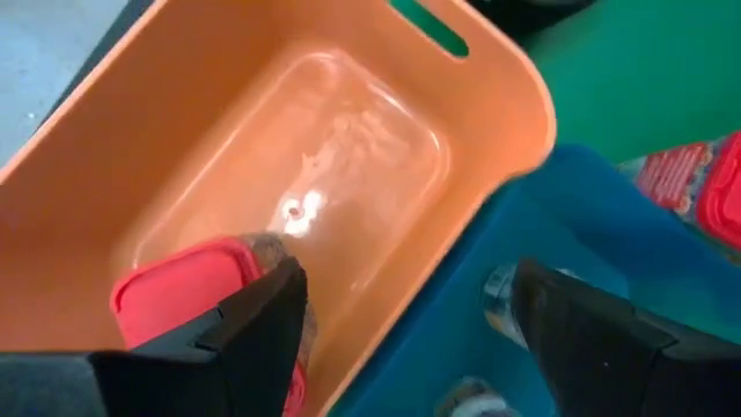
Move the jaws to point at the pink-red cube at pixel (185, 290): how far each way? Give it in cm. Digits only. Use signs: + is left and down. [6.6, 0.4]
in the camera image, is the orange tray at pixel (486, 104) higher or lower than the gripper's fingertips higher
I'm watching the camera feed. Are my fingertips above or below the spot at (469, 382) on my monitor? above
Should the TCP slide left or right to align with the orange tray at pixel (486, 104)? right
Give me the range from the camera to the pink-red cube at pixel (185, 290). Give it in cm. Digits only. 11.1
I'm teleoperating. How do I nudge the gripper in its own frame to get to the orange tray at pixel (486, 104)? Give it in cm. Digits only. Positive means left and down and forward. [-4.2, -4.3, 8.4]
